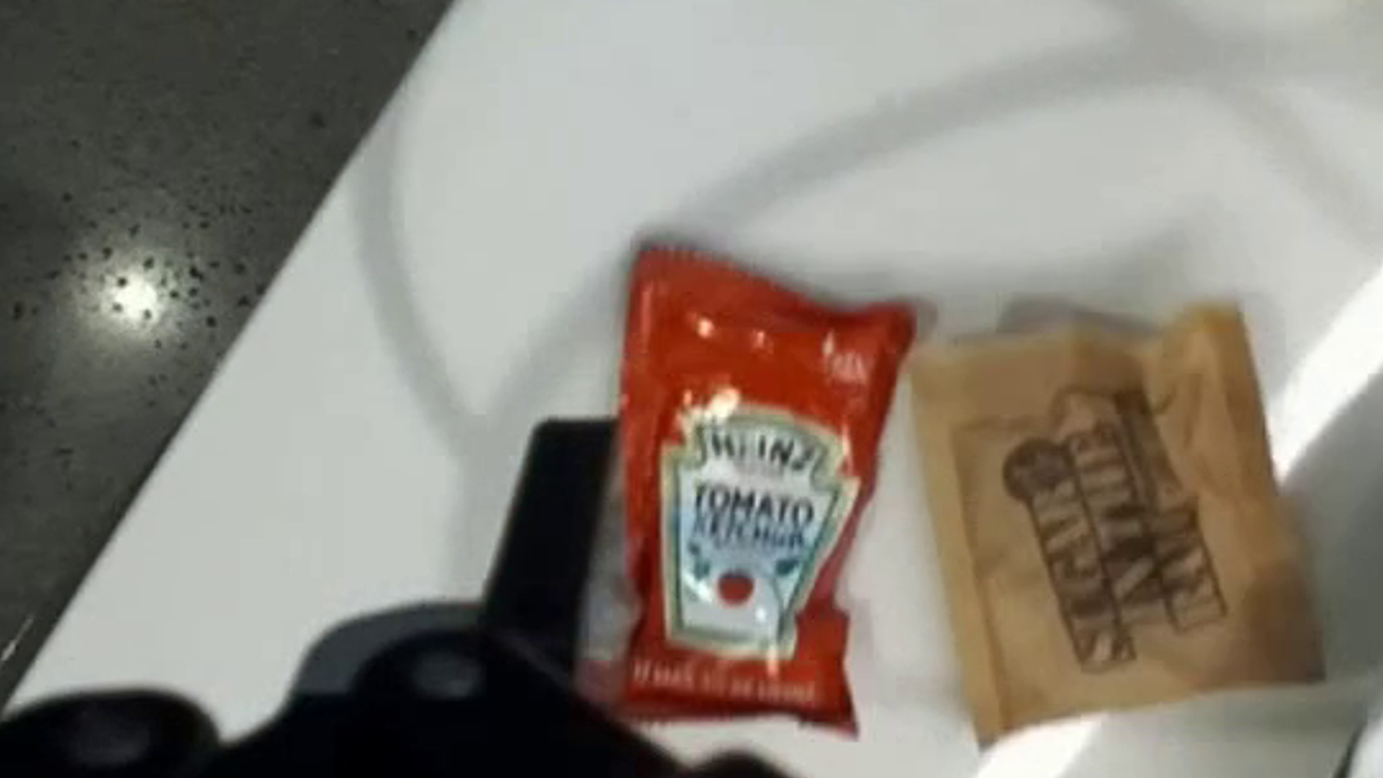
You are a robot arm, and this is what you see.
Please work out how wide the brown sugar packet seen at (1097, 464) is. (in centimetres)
4.6
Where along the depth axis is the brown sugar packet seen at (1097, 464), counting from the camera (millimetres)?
251
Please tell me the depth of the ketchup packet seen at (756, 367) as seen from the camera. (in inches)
10.1
